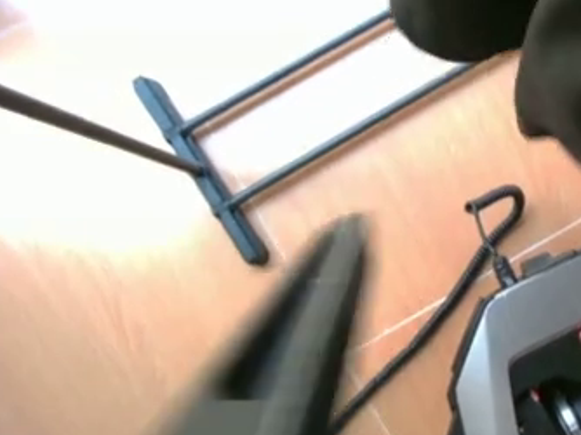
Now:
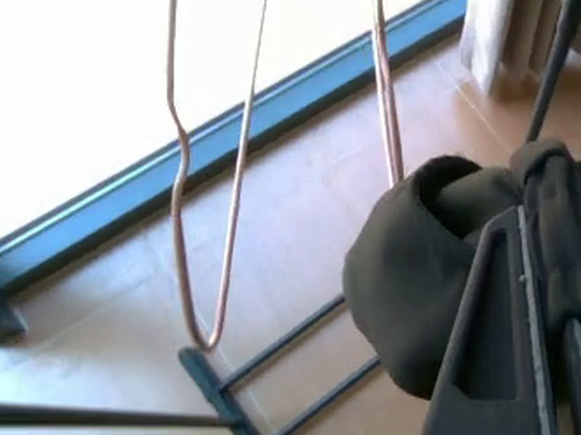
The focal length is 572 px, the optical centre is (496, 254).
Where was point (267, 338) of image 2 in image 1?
[239, 79]
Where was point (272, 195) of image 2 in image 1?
out of view
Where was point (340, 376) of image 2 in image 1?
[321, 136]
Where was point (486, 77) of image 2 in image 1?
out of view
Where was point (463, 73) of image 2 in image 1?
out of view
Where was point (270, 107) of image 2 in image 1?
out of view
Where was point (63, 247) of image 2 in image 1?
out of view
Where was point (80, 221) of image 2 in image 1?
out of view
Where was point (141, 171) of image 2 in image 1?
out of view
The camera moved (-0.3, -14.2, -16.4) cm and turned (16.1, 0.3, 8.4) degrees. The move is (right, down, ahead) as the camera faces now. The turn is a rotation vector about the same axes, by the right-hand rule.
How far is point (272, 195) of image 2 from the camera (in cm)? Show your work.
In image 1: out of view, so can't triangulate
Estimated depth ≈ 139.9 cm
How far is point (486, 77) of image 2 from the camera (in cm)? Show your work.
In image 1: out of view, so can't triangulate
Estimated depth ≈ 139.6 cm
